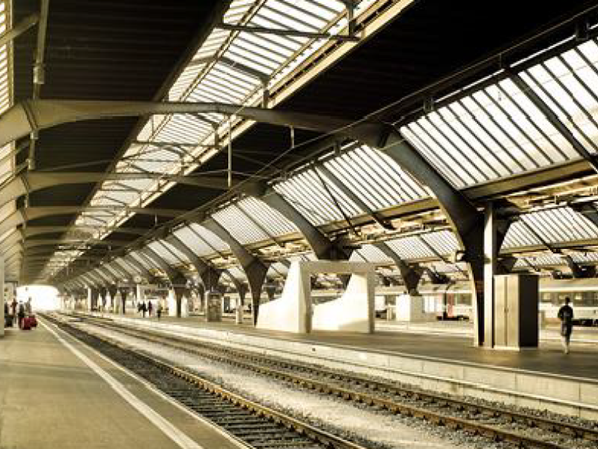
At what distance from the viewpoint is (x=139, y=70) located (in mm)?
21554

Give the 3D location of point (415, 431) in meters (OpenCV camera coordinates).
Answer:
(1.76, 3.17, 14.06)

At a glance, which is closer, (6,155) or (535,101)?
(535,101)

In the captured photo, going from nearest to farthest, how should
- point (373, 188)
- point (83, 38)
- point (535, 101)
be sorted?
point (83, 38)
point (535, 101)
point (373, 188)

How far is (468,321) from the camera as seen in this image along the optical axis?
58.2 meters

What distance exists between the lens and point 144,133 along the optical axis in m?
33.2

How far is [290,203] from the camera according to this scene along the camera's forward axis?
43424mm

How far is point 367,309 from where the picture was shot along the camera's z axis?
39055mm

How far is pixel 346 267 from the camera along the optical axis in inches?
1539

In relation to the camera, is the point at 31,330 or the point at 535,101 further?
the point at 31,330

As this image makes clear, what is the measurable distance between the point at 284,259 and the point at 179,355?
38406mm

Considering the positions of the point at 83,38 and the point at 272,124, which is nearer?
the point at 83,38

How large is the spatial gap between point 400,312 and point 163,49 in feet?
142

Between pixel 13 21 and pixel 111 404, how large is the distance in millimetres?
8099

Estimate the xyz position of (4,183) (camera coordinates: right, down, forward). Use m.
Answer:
(-12.60, -1.76, 37.78)

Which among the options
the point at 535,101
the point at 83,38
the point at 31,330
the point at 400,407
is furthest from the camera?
the point at 31,330

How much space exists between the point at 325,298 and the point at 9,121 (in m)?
56.5

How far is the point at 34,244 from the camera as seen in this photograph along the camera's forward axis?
7278 cm

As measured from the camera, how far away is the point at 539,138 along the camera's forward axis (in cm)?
2621

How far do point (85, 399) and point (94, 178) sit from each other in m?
22.6

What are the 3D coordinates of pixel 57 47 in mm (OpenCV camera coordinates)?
(-5298, -3872, 19459)

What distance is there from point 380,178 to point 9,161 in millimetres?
14200

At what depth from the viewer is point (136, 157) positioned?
115 feet
